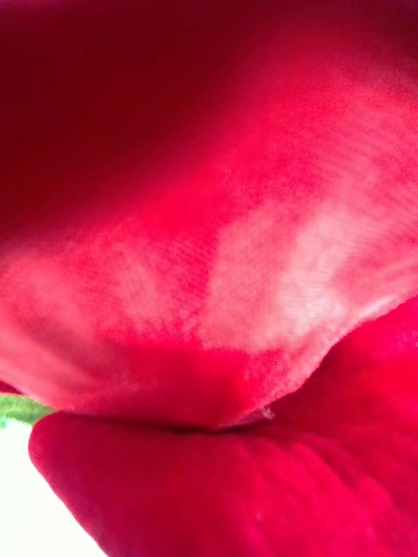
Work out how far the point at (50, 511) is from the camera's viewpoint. 184 mm
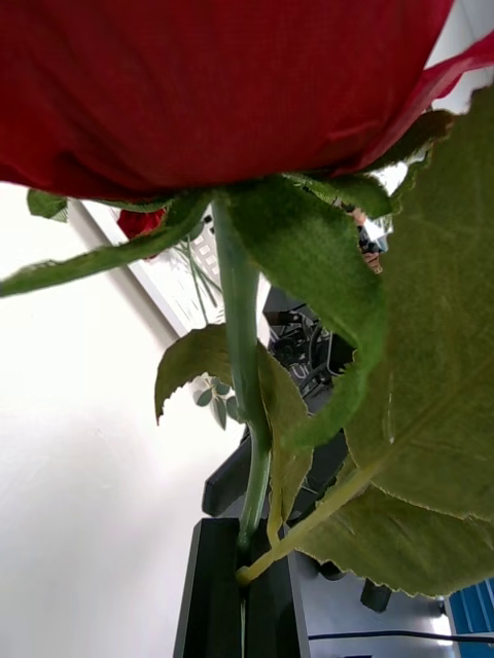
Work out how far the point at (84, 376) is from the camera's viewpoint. 491 mm
